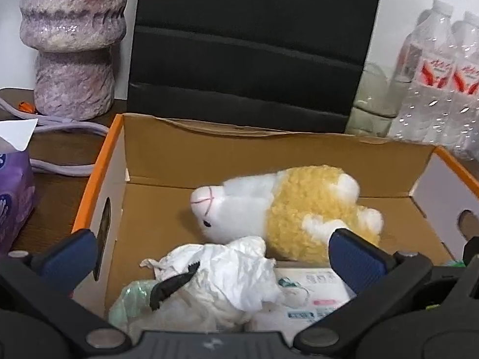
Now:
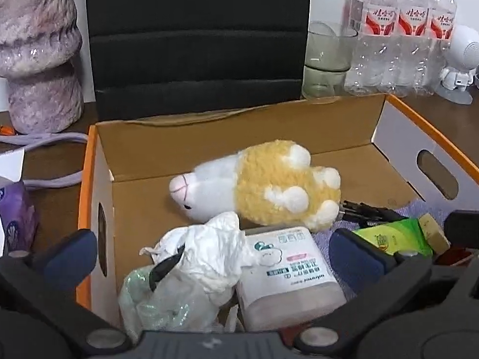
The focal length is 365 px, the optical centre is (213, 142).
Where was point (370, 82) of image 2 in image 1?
[414, 136]
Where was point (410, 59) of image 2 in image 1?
[457, 118]
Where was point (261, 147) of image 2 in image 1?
[306, 169]
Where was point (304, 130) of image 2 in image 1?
[347, 166]
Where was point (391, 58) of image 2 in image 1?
[438, 114]
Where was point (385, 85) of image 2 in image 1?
[428, 142]
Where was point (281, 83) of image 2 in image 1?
[327, 116]
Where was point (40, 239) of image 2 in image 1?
[34, 227]
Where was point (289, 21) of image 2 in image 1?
[348, 51]
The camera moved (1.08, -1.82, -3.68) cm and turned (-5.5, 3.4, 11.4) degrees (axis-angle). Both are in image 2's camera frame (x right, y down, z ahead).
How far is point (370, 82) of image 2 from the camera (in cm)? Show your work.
In image 1: (414, 136)
Lens distortion: too large to triangulate
Estimated depth ~ 53.6 cm
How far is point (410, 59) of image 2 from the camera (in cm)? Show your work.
In image 1: (457, 118)
Lens distortion: too large to triangulate
Estimated depth ~ 51.2 cm
